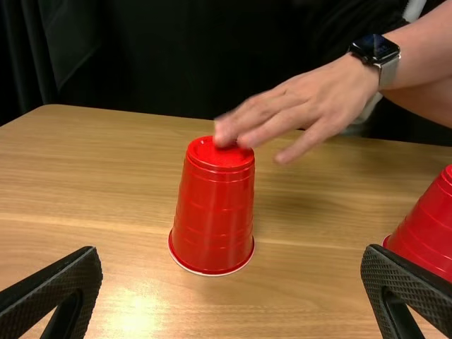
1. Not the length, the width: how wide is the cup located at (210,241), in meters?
0.071m, roughly.
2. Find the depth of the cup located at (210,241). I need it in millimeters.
Looks like 253mm.
